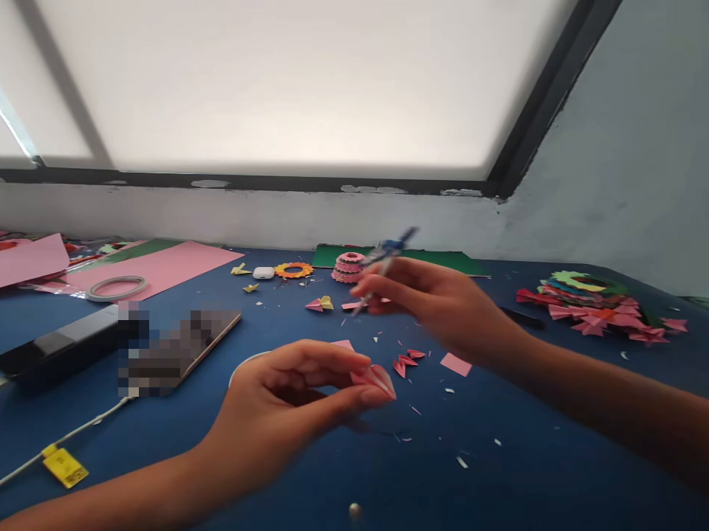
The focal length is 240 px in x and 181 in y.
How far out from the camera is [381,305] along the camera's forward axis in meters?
0.20

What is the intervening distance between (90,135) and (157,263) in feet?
1.38

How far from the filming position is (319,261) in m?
0.57

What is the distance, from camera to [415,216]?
633mm

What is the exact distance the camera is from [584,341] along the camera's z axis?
415mm

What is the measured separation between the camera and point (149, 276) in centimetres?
42.2

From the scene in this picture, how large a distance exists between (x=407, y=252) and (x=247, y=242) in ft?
1.47

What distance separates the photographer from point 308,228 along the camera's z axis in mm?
636

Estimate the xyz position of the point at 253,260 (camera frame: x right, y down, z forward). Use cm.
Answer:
(-24.5, -1.6, 54.8)

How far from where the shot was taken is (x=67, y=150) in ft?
1.55

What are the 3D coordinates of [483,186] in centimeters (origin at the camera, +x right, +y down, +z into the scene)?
(28.9, -24.2, 61.5)

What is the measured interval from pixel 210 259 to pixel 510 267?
0.74 m

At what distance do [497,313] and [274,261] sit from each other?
47.6cm

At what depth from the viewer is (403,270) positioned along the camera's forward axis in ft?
0.67

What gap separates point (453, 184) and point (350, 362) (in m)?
0.61

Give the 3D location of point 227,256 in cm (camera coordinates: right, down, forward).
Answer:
(-31.9, -2.9, 55.5)

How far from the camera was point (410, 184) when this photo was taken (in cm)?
58.3

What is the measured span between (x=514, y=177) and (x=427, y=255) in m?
0.28
